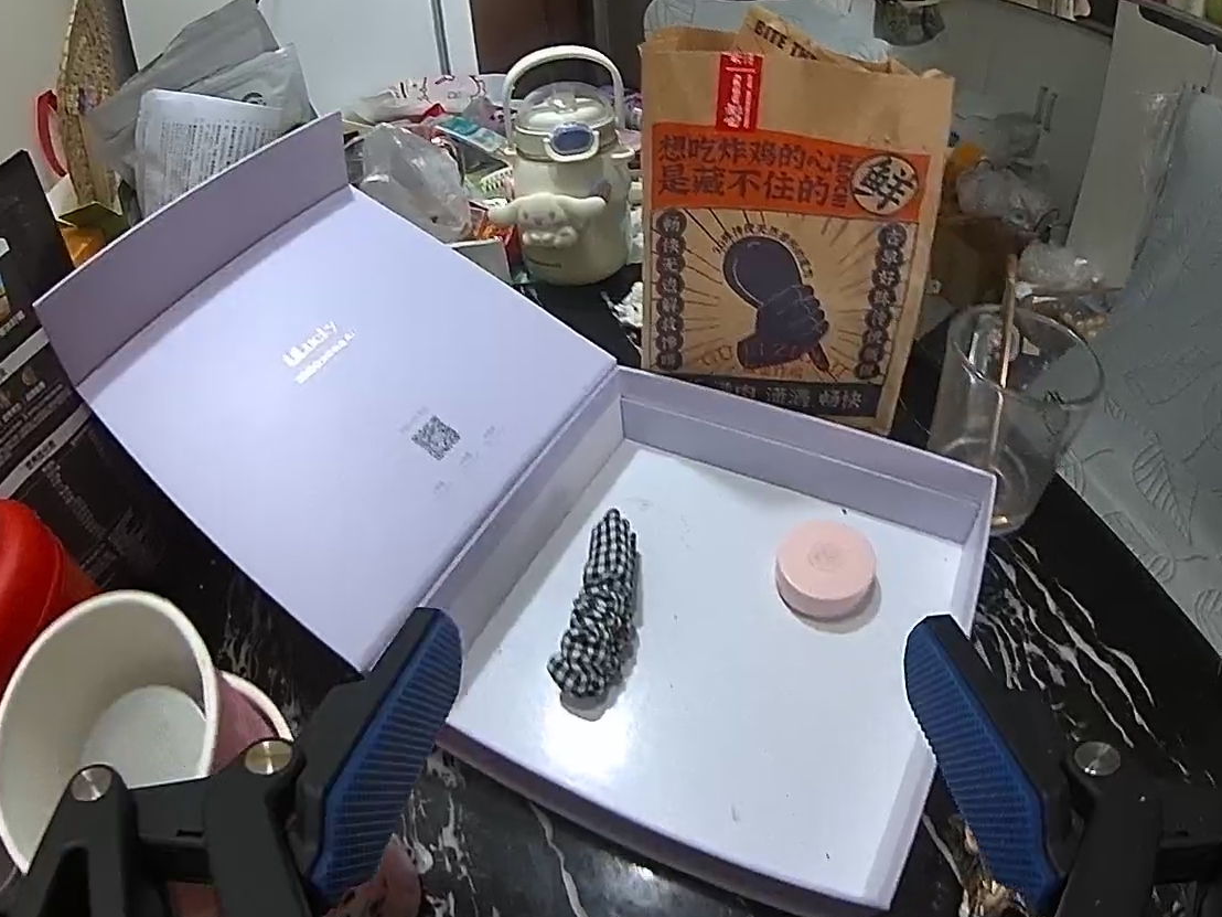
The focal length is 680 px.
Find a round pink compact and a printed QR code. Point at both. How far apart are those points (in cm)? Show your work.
Round pink compact: pixel (823, 557), depth ~ 32.6 cm
Printed QR code: pixel (437, 438), depth ~ 31.4 cm
Difference across the image ~ 19.7 cm
Depth difference = 32.6 - 31.4 = 1.2 cm
Straight-line distance = sqrt(difference across the image**2 + depth difference**2) = sqrt(19.7**2 + 1.2**2) = 19.7 cm
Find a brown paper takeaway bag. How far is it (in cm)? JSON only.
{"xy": [792, 179], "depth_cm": 30.6}
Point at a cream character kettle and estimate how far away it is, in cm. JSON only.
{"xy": [566, 149], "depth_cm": 46.3}
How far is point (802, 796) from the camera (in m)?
0.259
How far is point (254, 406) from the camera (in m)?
0.284
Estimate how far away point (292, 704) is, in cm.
28.7
